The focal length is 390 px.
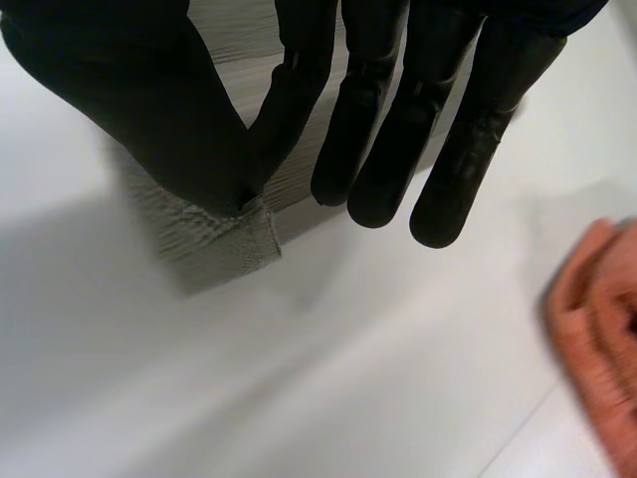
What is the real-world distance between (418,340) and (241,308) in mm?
114

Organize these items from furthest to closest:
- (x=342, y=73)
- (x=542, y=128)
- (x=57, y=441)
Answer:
(x=542, y=128)
(x=342, y=73)
(x=57, y=441)

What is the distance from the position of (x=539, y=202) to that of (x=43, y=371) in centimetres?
36.1

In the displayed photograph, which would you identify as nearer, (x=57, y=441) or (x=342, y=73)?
(x=57, y=441)

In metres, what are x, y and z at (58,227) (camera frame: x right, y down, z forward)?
(-0.109, -0.003, 0.165)

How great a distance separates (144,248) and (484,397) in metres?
0.228

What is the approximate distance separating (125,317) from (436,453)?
190 millimetres

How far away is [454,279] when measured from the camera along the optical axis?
0.267m

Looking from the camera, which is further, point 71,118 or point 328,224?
point 328,224

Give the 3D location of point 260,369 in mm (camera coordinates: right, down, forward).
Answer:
(-27, 66, 192)

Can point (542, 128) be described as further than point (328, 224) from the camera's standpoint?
Yes

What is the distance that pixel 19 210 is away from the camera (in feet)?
0.523

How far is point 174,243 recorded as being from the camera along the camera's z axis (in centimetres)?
18.4

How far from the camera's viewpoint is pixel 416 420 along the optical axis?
0.228 m

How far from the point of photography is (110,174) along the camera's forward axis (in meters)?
0.176

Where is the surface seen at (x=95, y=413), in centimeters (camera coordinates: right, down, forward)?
(-8.9, 7.2, 15.8)

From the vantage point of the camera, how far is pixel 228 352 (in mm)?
186

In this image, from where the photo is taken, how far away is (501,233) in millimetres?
302

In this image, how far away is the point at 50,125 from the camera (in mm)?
172

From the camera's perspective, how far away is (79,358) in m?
0.159

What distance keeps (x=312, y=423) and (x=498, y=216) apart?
0.210 m

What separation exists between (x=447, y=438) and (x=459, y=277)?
0.102m

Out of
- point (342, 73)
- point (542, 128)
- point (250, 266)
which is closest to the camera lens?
point (250, 266)
